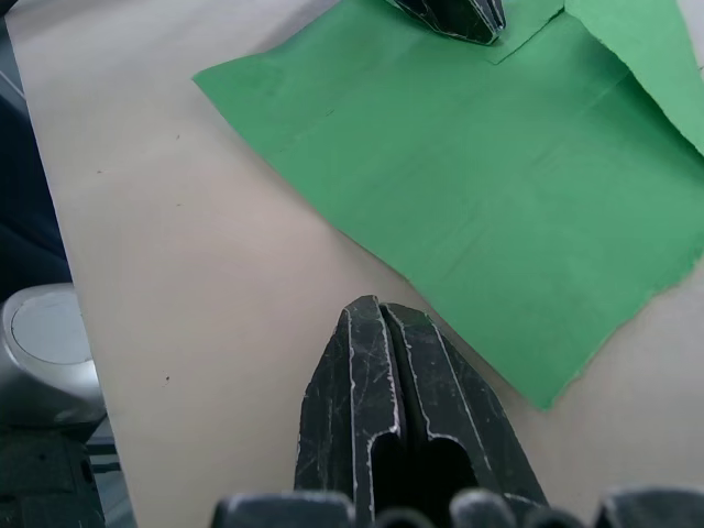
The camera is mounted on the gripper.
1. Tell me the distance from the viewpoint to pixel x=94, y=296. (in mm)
136 millimetres, roughly.
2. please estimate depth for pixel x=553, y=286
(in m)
0.099 metres or so.
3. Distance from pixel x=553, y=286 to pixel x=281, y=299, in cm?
roughly 6.9 centimetres
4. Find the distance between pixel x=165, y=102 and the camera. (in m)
0.176 metres, roughly.
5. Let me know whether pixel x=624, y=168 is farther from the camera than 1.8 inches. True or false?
true
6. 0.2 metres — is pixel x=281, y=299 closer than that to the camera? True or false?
true
